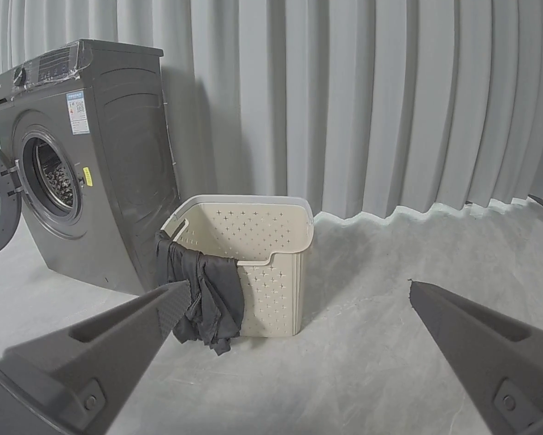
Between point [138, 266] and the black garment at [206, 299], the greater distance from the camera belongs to point [138, 266].
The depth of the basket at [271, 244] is 81.7 centimetres.
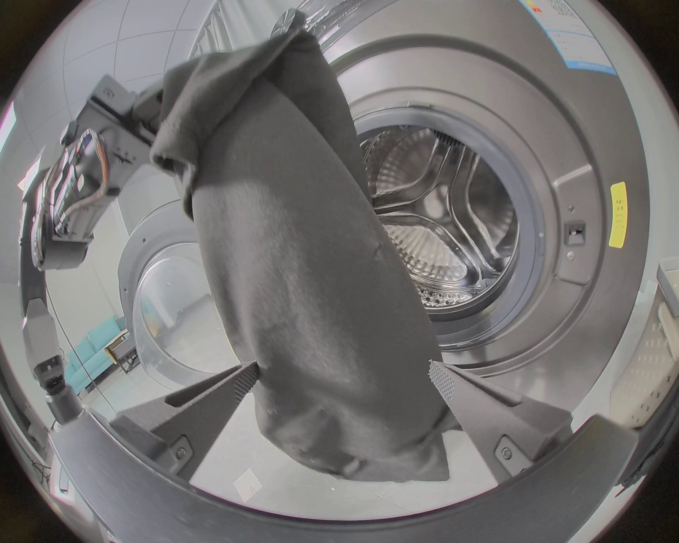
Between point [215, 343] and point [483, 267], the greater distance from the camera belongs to point [483, 267].
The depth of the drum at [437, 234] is 45.2 centimetres.
